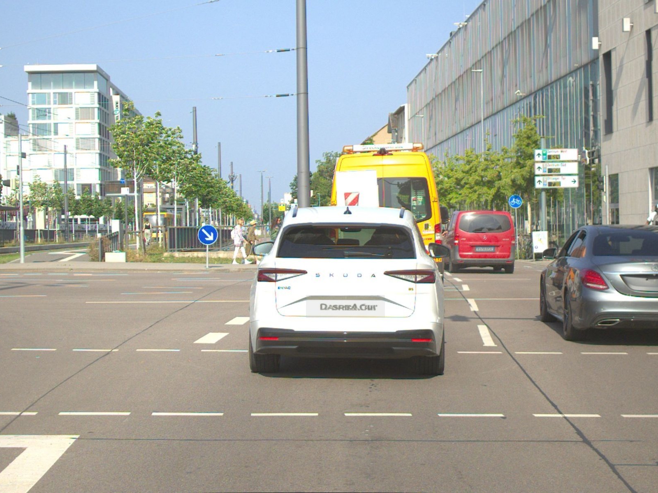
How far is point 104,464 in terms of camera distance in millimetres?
8752

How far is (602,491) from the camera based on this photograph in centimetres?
799

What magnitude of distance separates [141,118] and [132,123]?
0.40 meters

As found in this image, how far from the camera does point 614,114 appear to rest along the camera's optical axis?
2539 inches

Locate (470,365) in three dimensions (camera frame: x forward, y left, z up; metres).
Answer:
(14.49, -1.45, -1.22)

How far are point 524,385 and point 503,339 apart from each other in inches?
191

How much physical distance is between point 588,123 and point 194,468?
212 feet

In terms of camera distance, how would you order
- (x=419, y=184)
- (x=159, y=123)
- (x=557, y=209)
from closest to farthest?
(x=419, y=184) → (x=159, y=123) → (x=557, y=209)

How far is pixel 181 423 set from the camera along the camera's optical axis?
10.4m

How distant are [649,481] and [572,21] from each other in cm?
6881

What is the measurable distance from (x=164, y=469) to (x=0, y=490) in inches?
42.6

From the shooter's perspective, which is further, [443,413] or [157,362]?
[157,362]

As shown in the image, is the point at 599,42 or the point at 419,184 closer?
the point at 419,184

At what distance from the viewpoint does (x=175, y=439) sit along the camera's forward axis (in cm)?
962

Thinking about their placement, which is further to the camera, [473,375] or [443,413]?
[473,375]

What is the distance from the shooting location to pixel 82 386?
12.5 meters

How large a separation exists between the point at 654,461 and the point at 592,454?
43 centimetres

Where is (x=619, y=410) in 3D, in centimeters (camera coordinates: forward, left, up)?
(1121, -230, -129)

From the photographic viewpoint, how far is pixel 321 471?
8.45 m

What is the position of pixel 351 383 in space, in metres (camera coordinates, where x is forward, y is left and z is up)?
(12.77, -0.20, -1.24)

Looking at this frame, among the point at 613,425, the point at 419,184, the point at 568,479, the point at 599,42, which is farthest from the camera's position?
the point at 599,42

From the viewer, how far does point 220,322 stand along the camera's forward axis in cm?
1997

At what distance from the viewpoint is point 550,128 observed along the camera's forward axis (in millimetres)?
64557
